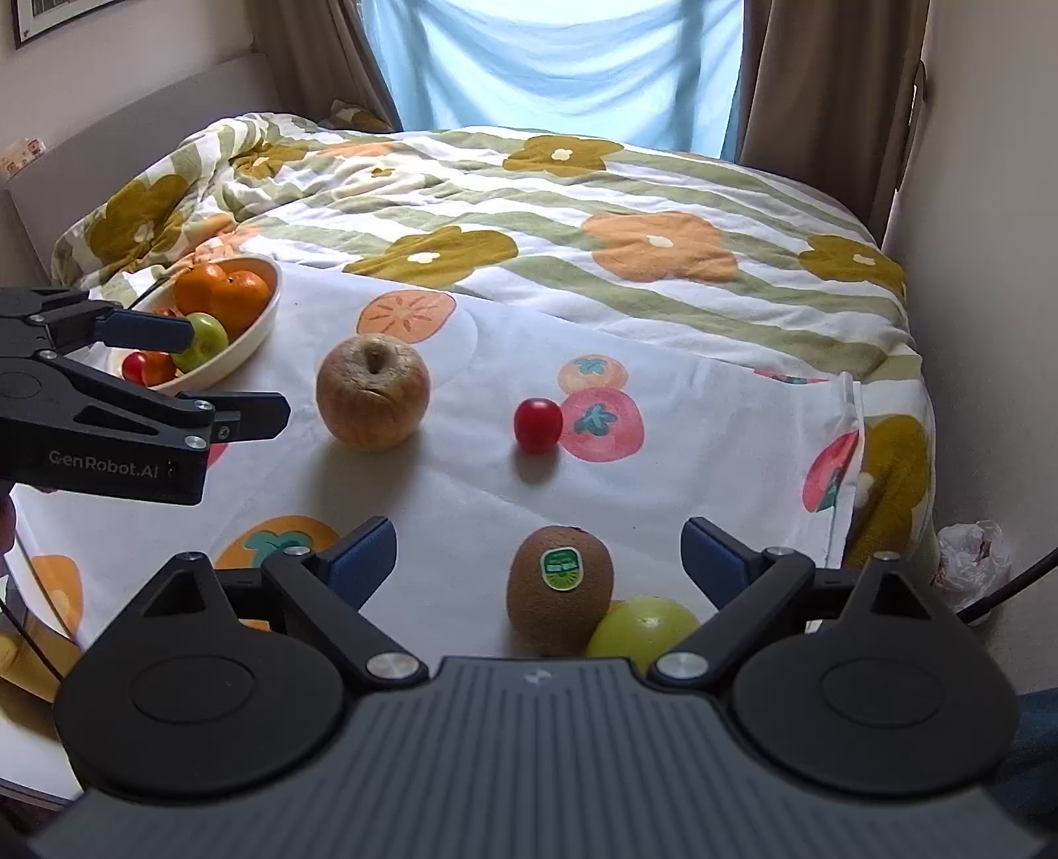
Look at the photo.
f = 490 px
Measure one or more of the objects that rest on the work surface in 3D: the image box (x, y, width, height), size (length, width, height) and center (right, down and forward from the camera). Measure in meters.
apple: [316, 334, 114, 117]; [0.062, 0.057, 0.061]; [-0.090, -0.012, 0.289] m

